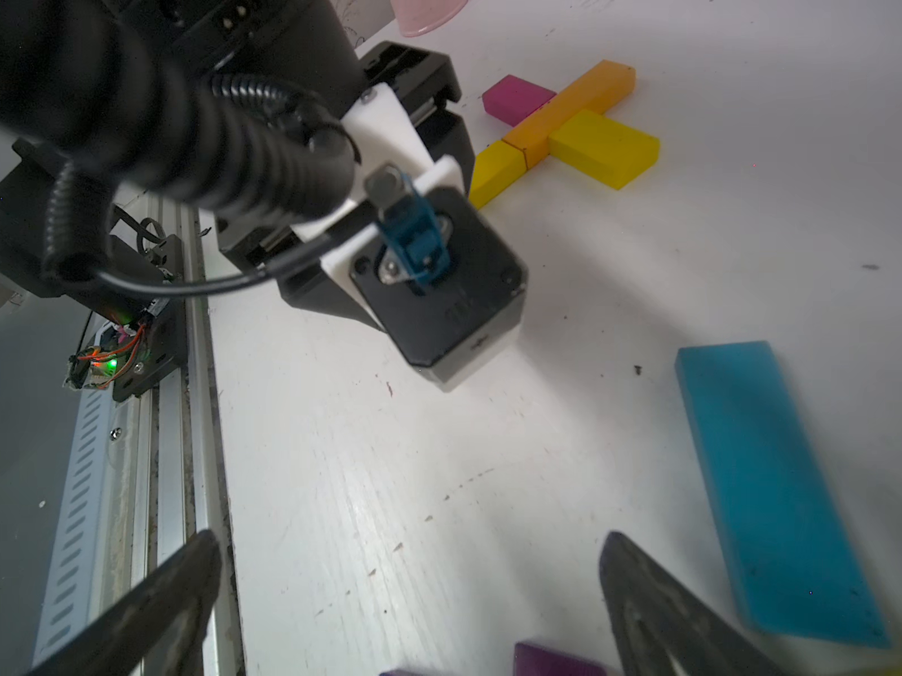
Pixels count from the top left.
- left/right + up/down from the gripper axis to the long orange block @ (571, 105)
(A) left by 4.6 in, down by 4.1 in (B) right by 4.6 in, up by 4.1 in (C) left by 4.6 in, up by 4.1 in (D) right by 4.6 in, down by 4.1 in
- (B) right by 4.6 in, up by 4.1 in
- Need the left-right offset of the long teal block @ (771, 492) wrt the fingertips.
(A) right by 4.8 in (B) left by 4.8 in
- (A) right by 4.8 in
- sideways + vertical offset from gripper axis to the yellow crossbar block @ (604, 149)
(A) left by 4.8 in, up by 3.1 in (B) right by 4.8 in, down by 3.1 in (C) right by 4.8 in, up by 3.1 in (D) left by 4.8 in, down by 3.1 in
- (C) right by 4.8 in, up by 3.1 in
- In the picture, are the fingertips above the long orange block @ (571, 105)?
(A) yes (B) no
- (B) no
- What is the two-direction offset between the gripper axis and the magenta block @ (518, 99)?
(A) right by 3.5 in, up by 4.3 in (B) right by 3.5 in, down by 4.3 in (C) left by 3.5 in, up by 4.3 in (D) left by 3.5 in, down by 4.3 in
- (A) right by 3.5 in, up by 4.3 in
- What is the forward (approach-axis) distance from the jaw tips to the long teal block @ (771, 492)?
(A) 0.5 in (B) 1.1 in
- (B) 1.1 in
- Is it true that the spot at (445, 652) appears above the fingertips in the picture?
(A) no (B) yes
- (A) no
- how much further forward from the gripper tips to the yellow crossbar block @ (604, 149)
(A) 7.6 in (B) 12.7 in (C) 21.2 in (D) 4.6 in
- (A) 7.6 in
